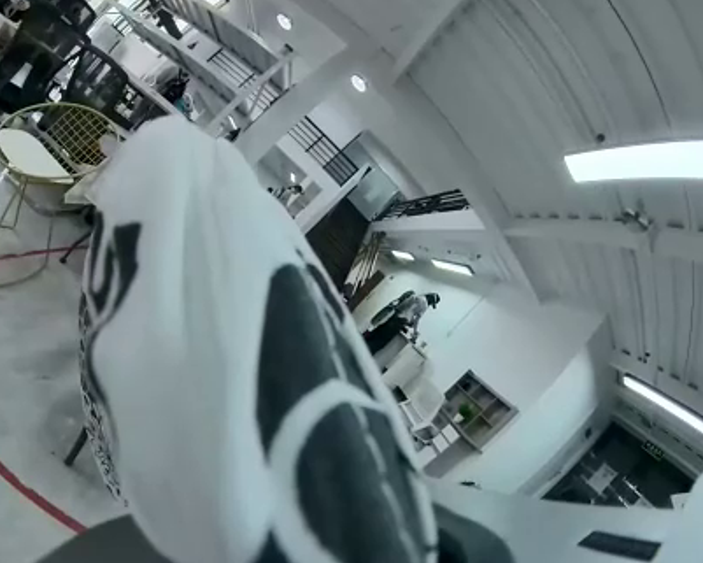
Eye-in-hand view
> Say how far the spot at column 563, row 386 is from the spot at column 461, row 477. Use meters. Roughly is fine.
1.5 m.
> camera to the spot at column 461, row 477 distance pls
Use meters. Roughly is fine.
2.2 m.
> From where this photo was taken, how far away is the spot at column 491, row 370 (meters)? Roughly is fine.
3.0 m.
> Depth estimate for the spot at column 244, row 139, please. Use meters. Roughly is fine.
2.1 m.
> what is distance of the spot at column 512, row 246 to the camera
Use meters. Roughly is fine.
2.9 m.
> what is distance between the spot at column 356, row 281 and the spot at column 491, row 370
Use meters. Roughly is fine.
3.2 m.
> Find the depth of the spot at column 563, row 386. Use meters. Roughly is fine.
2.4 m.
> Which is nearer to us in this shot, the spot at column 356, row 281 or the spot at column 479, row 188?
The spot at column 479, row 188.
